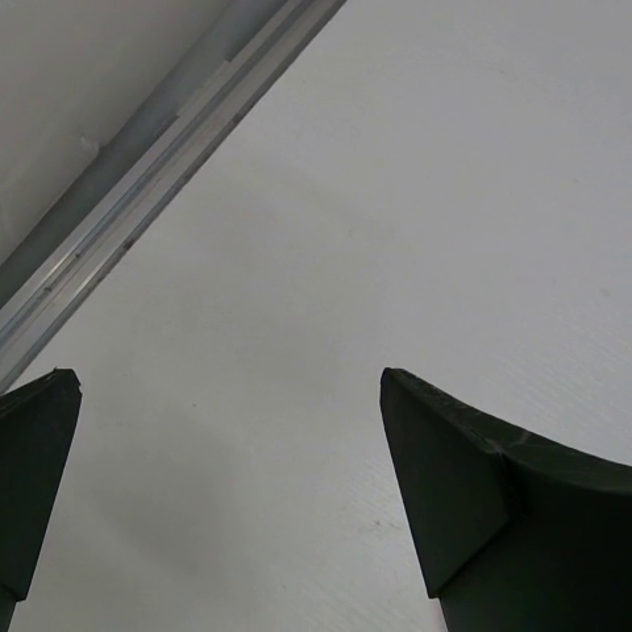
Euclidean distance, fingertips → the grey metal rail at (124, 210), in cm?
My estimate: 22.9cm.
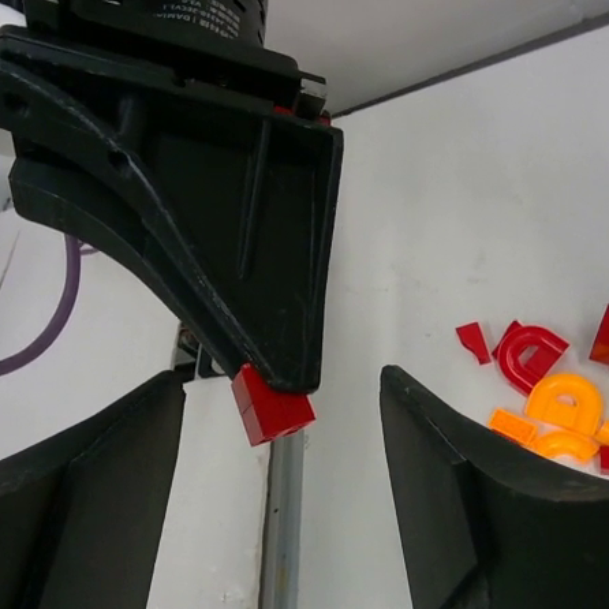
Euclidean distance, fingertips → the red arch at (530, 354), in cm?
My estimate: 31.8cm.
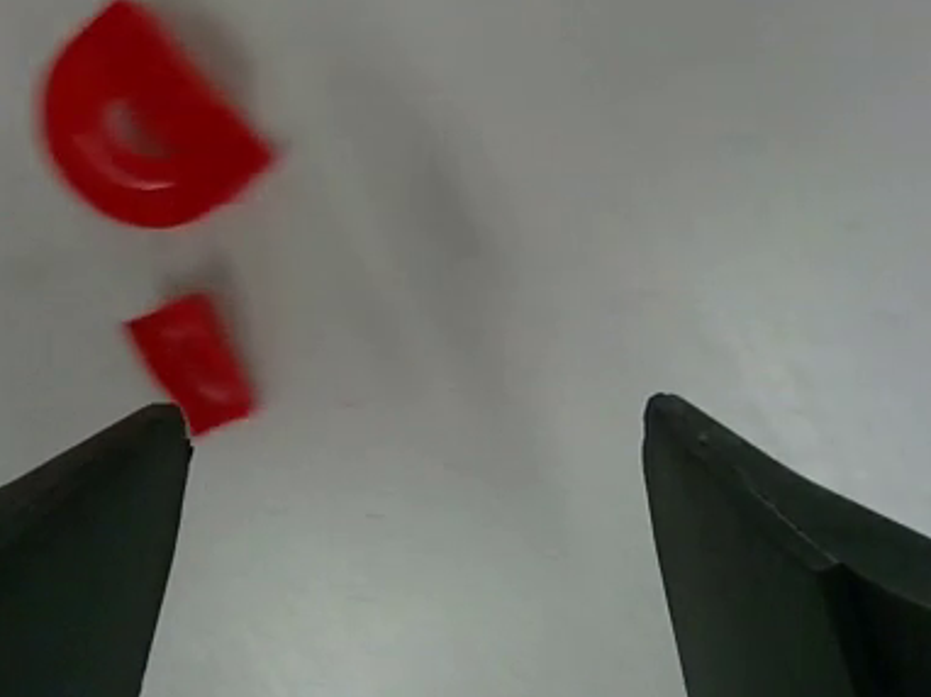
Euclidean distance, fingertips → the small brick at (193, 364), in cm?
My estimate: 9.2cm.
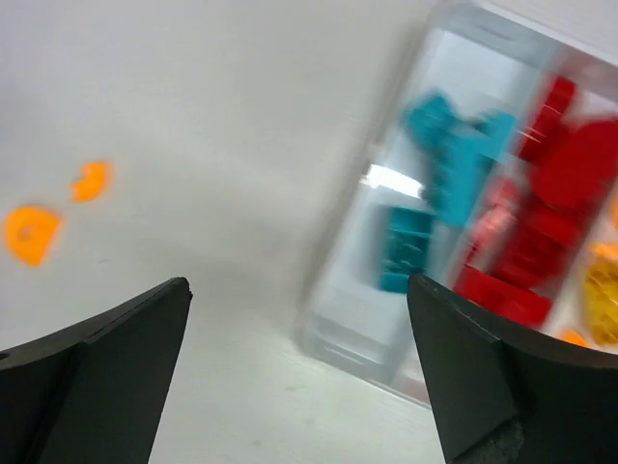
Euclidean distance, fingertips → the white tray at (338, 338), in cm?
My estimate: 17.6cm.
